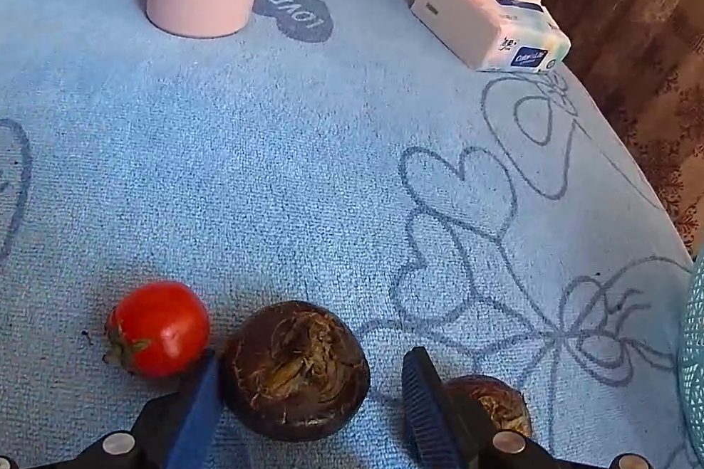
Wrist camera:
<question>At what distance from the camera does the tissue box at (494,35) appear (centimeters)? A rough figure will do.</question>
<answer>27</answer>
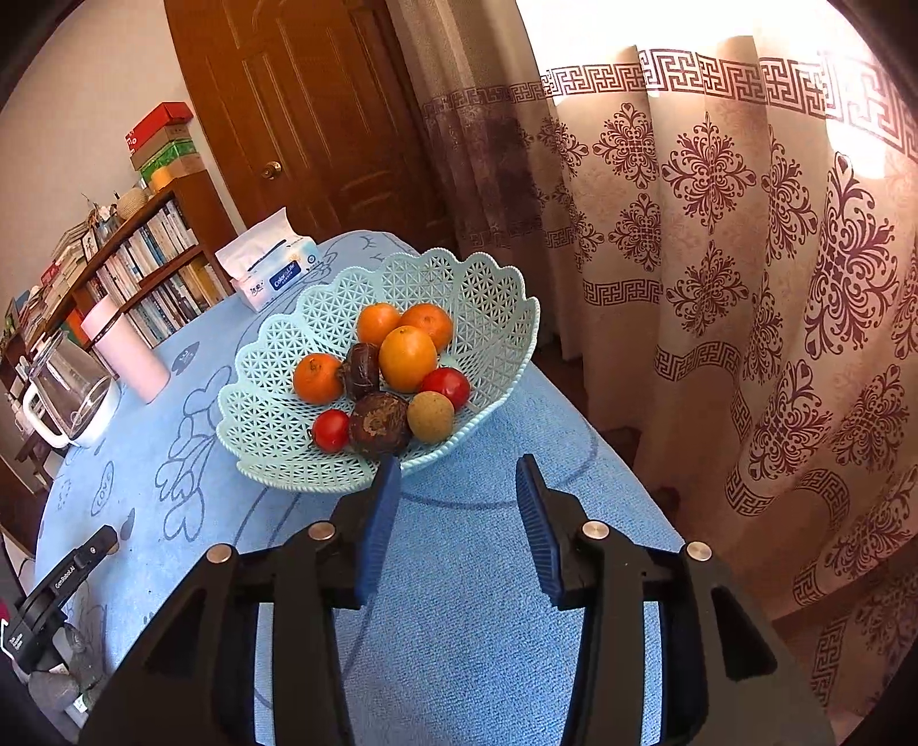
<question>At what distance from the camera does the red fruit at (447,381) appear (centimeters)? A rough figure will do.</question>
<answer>20</answer>
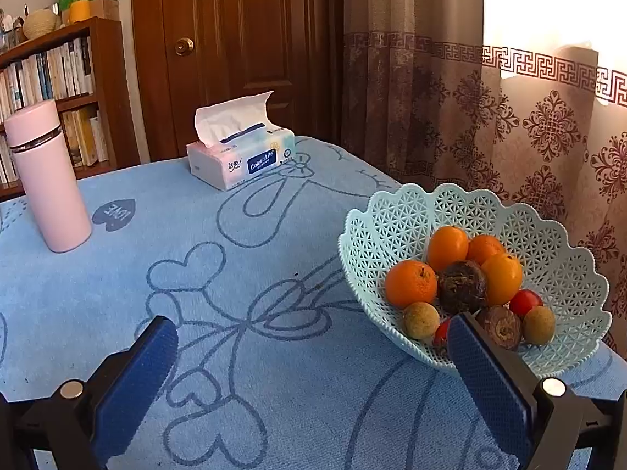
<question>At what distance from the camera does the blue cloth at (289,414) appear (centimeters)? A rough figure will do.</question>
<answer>17</answer>
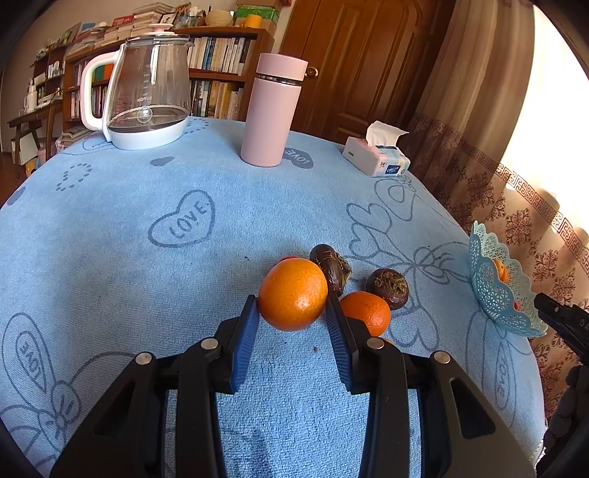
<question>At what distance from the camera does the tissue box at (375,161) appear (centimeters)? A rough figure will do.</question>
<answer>37</answer>
